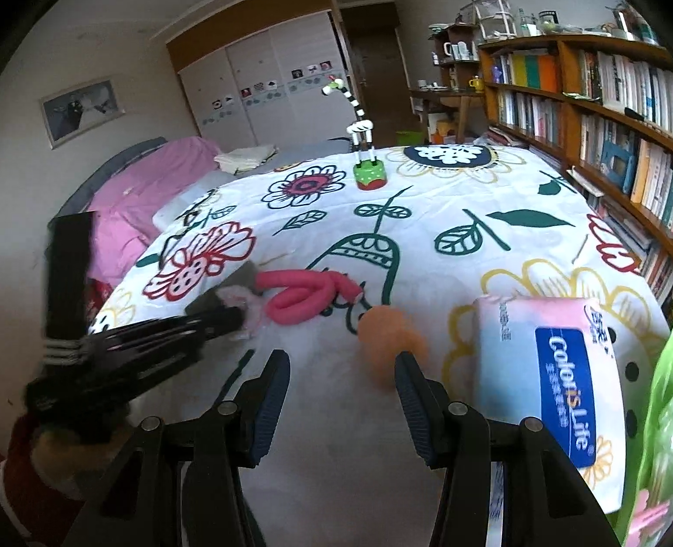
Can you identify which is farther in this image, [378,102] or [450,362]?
[378,102]

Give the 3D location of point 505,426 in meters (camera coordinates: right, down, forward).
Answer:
(0.055, 0.049, 0.064)

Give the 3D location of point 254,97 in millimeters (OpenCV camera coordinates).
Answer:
(-1121, -2400, 2970)

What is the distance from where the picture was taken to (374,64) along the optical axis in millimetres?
3787

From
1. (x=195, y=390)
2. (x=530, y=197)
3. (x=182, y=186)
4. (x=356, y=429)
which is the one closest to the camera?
(x=356, y=429)

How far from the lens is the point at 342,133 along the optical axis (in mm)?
3223

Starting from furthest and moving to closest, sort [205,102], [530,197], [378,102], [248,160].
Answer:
1. [378,102]
2. [205,102]
3. [248,160]
4. [530,197]

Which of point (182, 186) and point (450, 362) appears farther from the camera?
point (182, 186)

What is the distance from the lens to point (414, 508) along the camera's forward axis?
0.319 feet

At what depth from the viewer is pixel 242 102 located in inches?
118.10

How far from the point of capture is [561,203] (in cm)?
24.8

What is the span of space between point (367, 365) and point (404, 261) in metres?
0.106

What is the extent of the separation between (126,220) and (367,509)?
5.301 ft

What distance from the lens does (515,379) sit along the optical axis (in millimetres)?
93

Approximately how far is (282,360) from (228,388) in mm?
110

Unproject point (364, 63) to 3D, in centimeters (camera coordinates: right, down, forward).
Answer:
(48.3, -381.6, 375.5)

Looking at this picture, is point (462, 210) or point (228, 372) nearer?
point (228, 372)

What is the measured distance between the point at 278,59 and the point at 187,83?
55.04 inches

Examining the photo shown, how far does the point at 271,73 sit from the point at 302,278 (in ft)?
12.296

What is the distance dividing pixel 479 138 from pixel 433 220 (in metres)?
1.697

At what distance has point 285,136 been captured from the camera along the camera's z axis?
329.8 centimetres

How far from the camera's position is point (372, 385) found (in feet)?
0.529

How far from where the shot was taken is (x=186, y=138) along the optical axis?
206.6 centimetres
